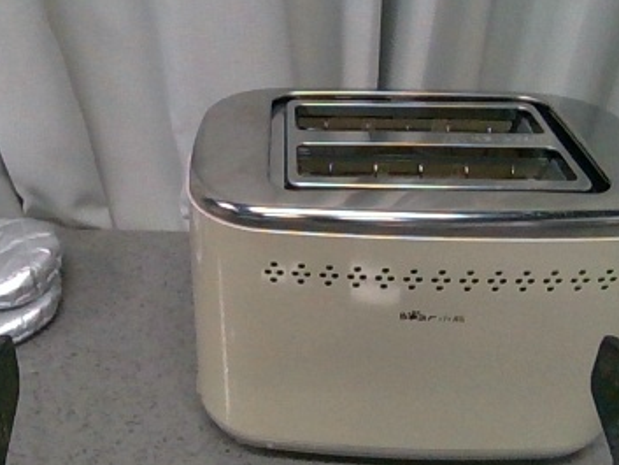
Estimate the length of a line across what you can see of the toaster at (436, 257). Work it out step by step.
Physical span ≈ 21.7 cm
Endpoints: (434, 458), (438, 93)
Apparent span = √((438 - 434)² + (458 - 93)²) = 365 px
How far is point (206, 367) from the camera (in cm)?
40.6
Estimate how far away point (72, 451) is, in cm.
43.2
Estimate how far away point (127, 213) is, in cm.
65.2
